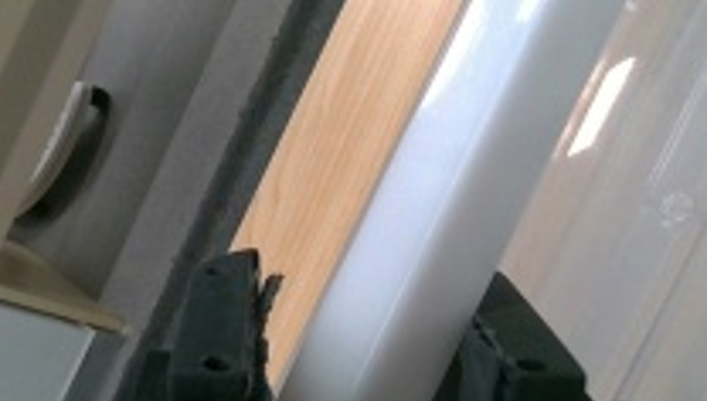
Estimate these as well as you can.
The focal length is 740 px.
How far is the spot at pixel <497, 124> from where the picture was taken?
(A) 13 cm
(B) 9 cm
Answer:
B
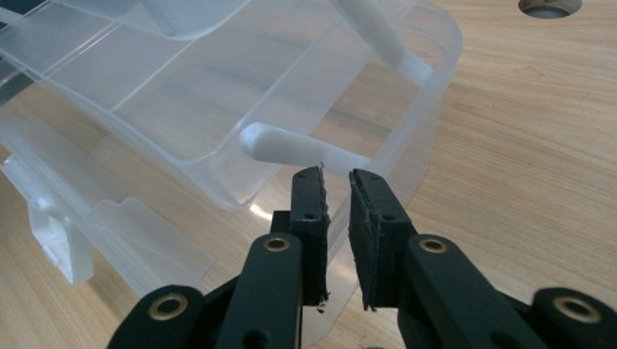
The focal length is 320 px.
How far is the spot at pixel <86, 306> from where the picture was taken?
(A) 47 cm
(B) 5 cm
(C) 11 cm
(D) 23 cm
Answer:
D
